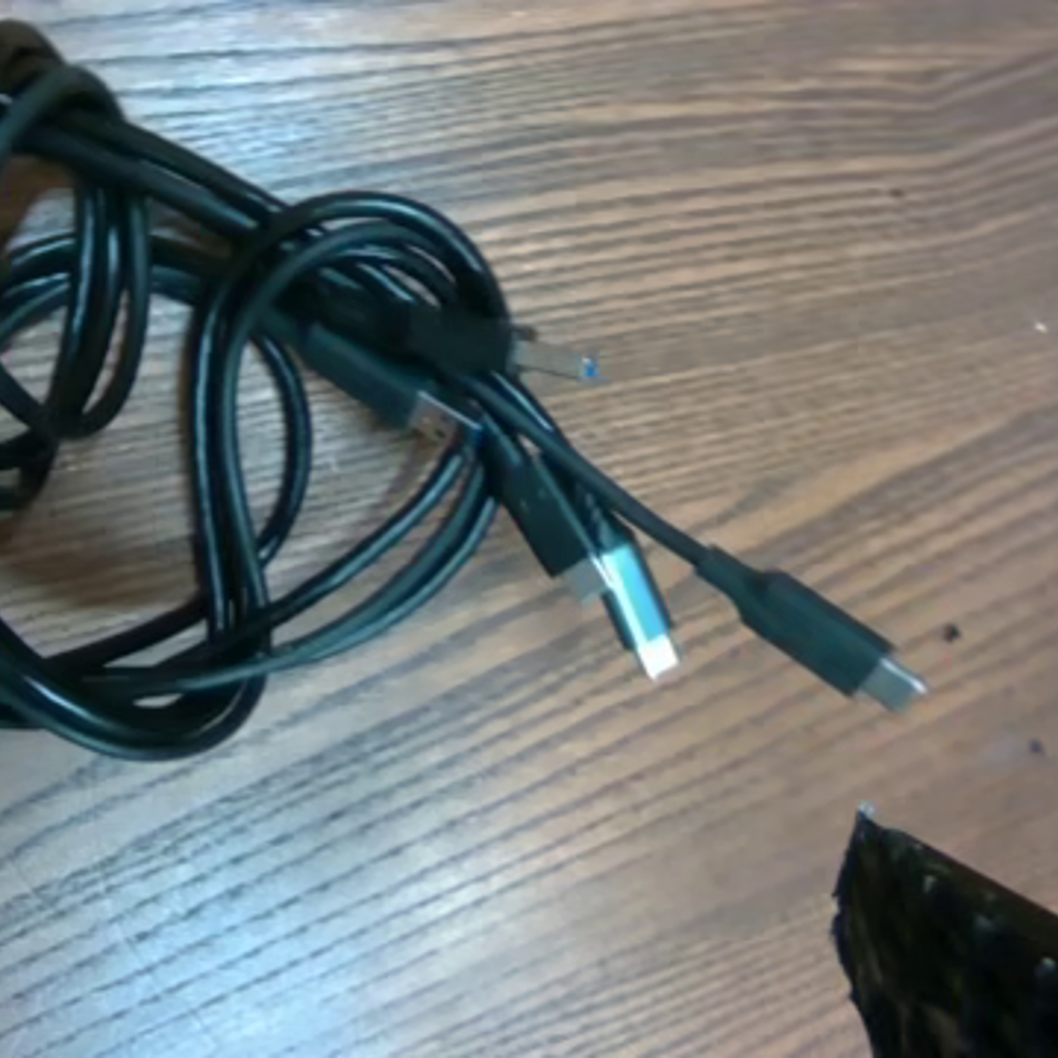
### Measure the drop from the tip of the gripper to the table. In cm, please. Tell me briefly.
I'd estimate 12.0 cm.

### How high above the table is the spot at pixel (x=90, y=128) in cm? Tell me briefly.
Its height is 3.1 cm.

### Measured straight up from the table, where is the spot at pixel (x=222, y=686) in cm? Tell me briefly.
Its height is 2.6 cm.

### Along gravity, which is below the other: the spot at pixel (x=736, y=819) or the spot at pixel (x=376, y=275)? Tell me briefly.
It's the spot at pixel (x=736, y=819).

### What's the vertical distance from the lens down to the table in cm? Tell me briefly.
The camera is at 20.6 cm.

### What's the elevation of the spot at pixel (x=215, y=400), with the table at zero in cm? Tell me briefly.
Its height is 2.0 cm.

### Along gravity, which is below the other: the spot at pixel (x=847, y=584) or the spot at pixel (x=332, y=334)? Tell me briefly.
It's the spot at pixel (x=847, y=584).

